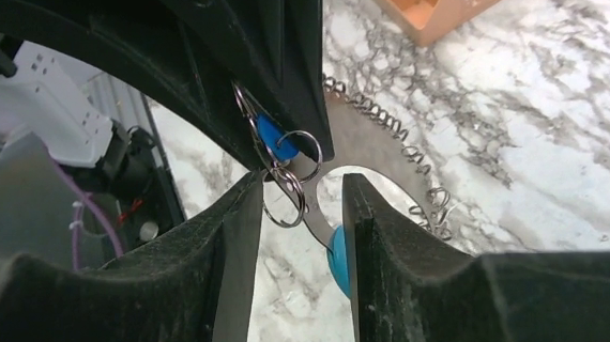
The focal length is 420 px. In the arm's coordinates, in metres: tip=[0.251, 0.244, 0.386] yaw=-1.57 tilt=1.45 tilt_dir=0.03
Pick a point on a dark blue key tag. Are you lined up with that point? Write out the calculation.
Dark blue key tag: at (269, 133)
Where the gripper would land if lowered straight down: (309, 188)
Gap right in the picture ≈ -0.010 m
Gap up in the picture ≈ 0.015 m
Picture right, in the arm's axes = (cos(yaw), sin(yaw)) = (cos(-1.57), sin(-1.57)) = (0.001, -1.000)
Picture up, in the arm's axes = (-sin(yaw), cos(yaw)) = (1.000, 0.001)
Move = gap right × picture right + gap up × picture up = -0.010 × (0.001, -1.000) + 0.015 × (1.000, 0.001) = (0.015, 0.010) m
Goal = tip + move = (0.251, 0.244) + (0.015, 0.010) = (0.266, 0.254) m
Length of the move = √(0.015² + 0.010²) = 0.018 m
Lined up (within 0.02 m)? 0.018 < 0.02, so yes
